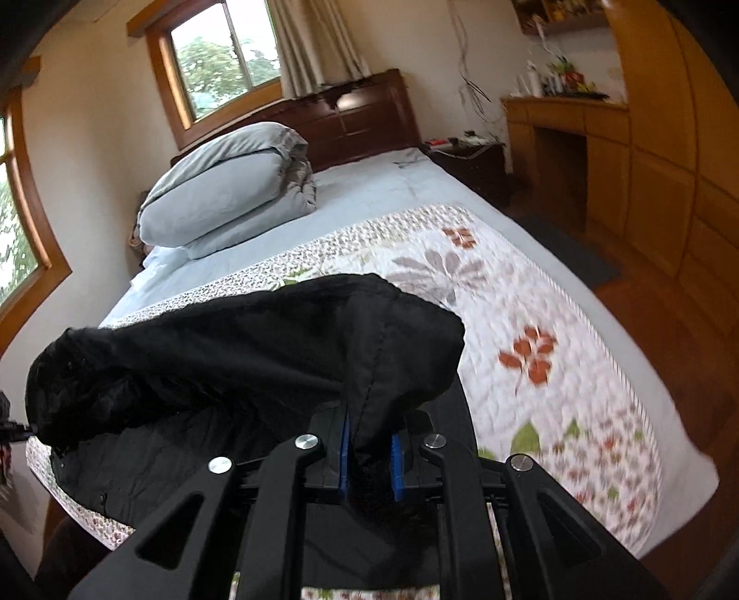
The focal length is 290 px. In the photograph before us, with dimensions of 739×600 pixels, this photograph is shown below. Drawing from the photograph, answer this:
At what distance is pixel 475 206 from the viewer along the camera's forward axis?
2.044ft

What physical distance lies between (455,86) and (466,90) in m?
0.077

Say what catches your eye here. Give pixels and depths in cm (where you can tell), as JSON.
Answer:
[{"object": "folded grey duvet", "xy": [231, 185], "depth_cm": 85.6}, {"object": "dark headboard", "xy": [365, 116], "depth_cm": 144.6}, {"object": "pants", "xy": [259, 351]}]

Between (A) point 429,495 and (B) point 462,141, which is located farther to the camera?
(B) point 462,141

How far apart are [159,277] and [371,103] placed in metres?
1.528

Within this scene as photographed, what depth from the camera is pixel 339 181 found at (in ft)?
3.988

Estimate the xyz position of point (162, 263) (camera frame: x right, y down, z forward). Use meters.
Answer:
(-0.953, -0.235, 1.043)

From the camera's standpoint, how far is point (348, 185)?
110.1 centimetres

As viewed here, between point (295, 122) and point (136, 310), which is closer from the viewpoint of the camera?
point (136, 310)

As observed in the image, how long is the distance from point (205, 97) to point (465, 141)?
186.8cm

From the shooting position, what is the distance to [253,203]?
0.906 meters

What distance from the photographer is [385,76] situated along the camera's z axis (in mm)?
1307

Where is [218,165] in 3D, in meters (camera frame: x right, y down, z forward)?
(-0.581, -0.575, 0.871)

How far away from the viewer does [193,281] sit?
0.851 m

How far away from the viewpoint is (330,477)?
0.230 feet

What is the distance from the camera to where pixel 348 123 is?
146.9 cm

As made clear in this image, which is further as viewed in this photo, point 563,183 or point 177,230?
point 563,183

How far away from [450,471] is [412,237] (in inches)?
20.69
